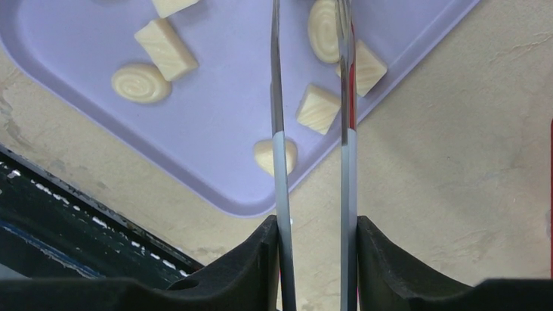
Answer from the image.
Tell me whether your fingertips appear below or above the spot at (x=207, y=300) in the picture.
above
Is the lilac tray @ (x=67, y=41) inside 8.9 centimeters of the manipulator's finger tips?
no
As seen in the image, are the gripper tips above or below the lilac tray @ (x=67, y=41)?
below
